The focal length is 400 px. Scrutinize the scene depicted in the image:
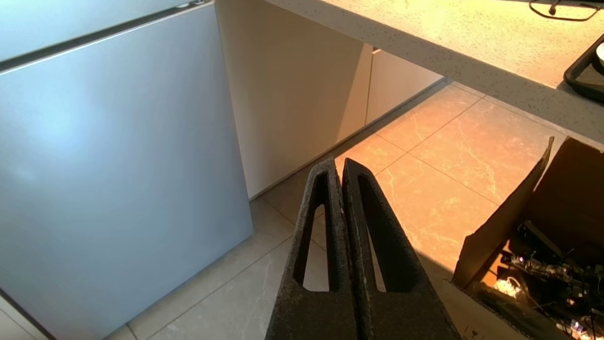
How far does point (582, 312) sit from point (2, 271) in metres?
1.443

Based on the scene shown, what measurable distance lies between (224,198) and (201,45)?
0.454 meters

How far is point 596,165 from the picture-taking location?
1039 mm

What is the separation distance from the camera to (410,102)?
1900mm

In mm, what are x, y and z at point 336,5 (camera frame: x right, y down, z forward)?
(54, -261, 639)

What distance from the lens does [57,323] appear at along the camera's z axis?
0.962m

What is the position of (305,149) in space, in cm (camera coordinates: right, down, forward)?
(1.2, -7.3, 143.7)

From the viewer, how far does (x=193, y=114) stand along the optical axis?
93.3cm

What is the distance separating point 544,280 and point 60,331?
1311mm

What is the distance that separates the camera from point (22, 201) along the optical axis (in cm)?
75.9

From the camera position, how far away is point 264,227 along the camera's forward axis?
1.396 meters

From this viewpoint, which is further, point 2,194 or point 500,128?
point 500,128

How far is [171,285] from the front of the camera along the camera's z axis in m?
1.179

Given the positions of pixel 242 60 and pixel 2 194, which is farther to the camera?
pixel 242 60

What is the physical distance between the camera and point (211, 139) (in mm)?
1007

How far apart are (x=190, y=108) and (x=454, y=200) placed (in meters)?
1.040

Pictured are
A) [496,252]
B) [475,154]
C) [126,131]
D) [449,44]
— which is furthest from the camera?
[475,154]

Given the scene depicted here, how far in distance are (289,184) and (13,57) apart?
1011 millimetres

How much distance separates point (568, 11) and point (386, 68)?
0.938m

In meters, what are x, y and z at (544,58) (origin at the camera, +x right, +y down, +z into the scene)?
(0.316, -0.145, 0.515)

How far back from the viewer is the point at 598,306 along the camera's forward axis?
107.8 cm

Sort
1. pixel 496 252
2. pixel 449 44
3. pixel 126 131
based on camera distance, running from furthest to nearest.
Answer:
pixel 496 252 → pixel 126 131 → pixel 449 44

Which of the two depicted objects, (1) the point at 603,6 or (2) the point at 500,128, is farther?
(2) the point at 500,128
